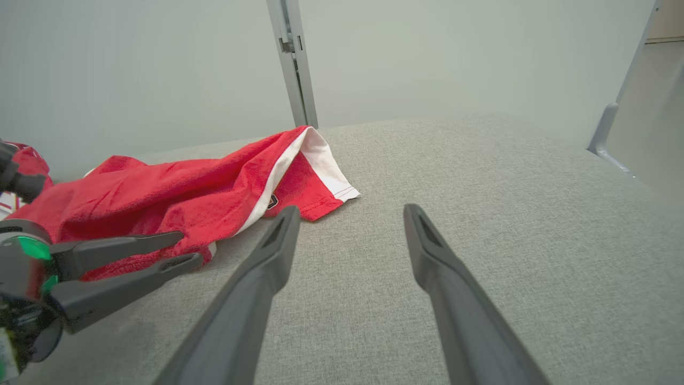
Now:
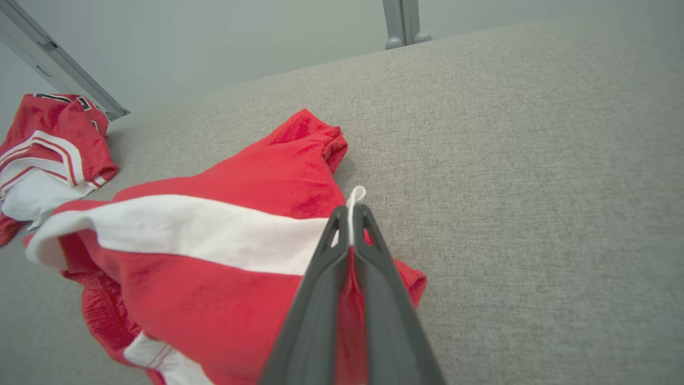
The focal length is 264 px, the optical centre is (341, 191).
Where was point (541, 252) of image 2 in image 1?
[342, 209]
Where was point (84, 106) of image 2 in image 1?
[33, 154]
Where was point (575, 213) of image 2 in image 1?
[360, 194]
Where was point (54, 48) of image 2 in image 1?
out of view
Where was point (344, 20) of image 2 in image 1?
[262, 114]
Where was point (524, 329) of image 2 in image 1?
[331, 236]
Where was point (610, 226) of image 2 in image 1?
[373, 197]
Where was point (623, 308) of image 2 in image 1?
[372, 223]
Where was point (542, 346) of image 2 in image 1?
[337, 240]
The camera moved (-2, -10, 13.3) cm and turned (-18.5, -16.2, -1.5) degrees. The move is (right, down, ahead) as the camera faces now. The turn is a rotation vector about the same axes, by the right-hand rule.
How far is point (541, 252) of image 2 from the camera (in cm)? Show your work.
Same point in image 1: (342, 209)
Lens distortion: small
Without the rotation = (342, 209) rotated by (18.5, 16.2, 1.5) degrees = (421, 122)
Parallax in y = 122 - 252 = -130 px
Pixels from centre = 122 - 191 = -69 px
Depth = (focal length × move down - pixels from centre × move ahead) / parallax = (264 × (-10) - (-69) × 13.3) / (-130) = (-2640 - (-917.7)) / (-130) = -1722.3 / (-130) = 13.2 cm
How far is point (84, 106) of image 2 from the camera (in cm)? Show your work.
Same point in image 1: (33, 154)
Lens distortion: too large to triangulate
Estimated depth ≈ 34.0 cm
